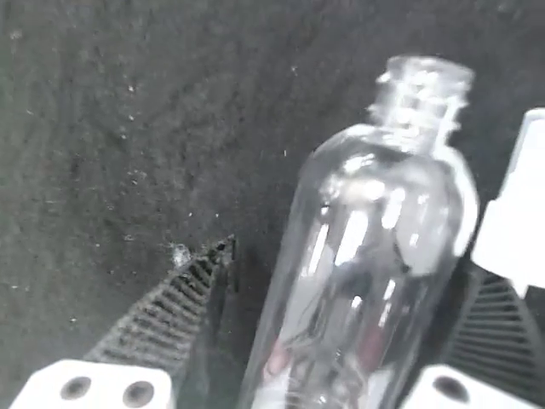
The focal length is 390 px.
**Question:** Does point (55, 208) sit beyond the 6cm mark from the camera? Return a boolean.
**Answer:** true

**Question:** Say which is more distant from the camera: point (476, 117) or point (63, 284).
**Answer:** point (63, 284)

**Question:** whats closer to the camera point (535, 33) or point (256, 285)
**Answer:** point (535, 33)

